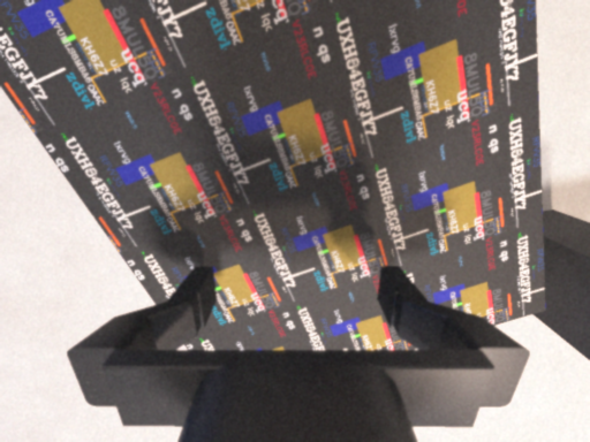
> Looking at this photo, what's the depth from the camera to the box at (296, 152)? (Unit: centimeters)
11.4cm.
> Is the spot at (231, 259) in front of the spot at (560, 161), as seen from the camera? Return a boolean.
True
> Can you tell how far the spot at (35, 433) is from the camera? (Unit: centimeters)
28.0cm.
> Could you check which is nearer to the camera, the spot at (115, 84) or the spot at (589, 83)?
The spot at (115, 84).
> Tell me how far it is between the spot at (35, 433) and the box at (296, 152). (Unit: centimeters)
40.3cm.
